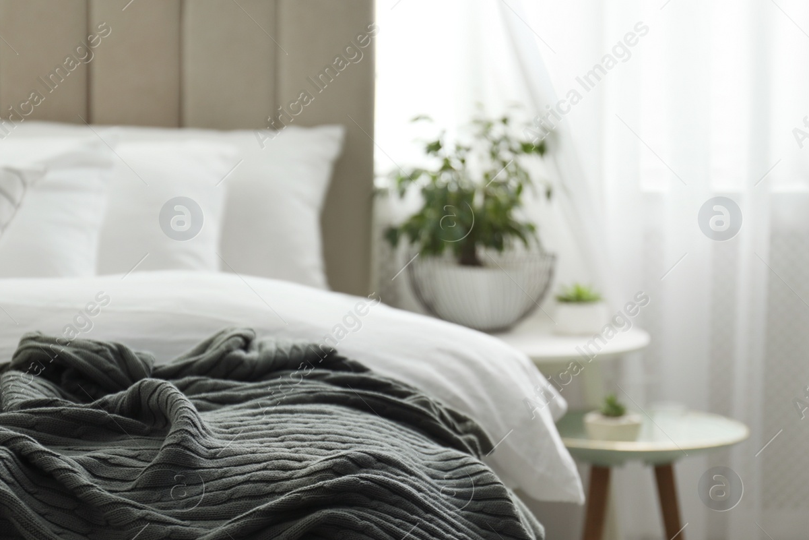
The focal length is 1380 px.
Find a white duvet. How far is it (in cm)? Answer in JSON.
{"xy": [209, 309], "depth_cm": 193.9}
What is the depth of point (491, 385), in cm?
194.9
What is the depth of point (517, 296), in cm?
268.7
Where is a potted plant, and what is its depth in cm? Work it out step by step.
Pixel: (475, 228)
Edge pixels: (471, 124), (479, 327)
Size in pixels = sqrt((479 - 471)**2 + (327 - 124)**2) = 203 px
Physical size ~ 39.8 cm
Depth = focal length * physical size / size in pixels = 1380 * 39.8 / 203 = 270.6 cm
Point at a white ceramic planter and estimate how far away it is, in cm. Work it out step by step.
Pixel: (483, 288)
Edge pixels: (413, 292), (548, 284)
Size in pixels = sqrt((548 - 413)**2 + (292 - 284)**2) = 135 px
Physical size ~ 26.5 cm
Depth = focal length * physical size / size in pixels = 1380 * 26.5 / 135 = 270.9 cm
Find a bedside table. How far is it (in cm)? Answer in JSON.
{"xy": [593, 394], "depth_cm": 262.1}
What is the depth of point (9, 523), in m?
1.558
